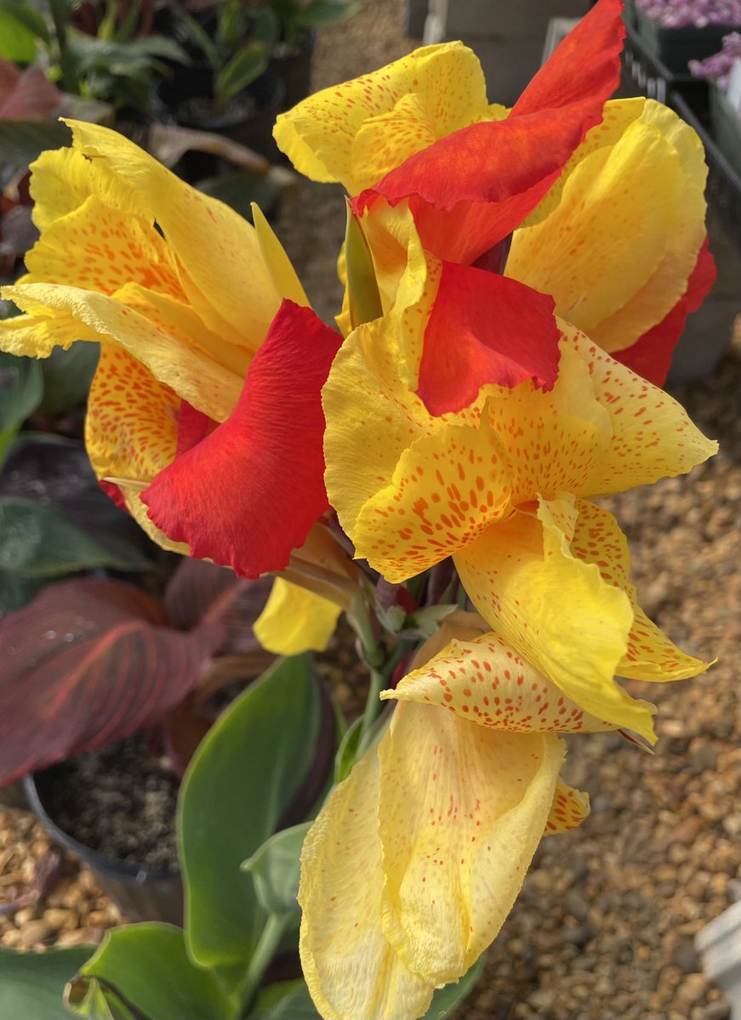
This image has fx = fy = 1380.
1. The black plant pot at pixel column 111, row 871 closer than 20 inches to the lens?
no
2. Need depth of the yellow petal at pixel column 456, row 832 from the camera.
~13.8 inches
3. Quick one: how much further out is the green leaf at pixel column 243, row 809 than the red petal at pixel column 256, row 458?
~10.4 inches
4. Could you check which is nearer to the camera, pixel column 366, row 383 or pixel column 189, row 221?
pixel column 366, row 383
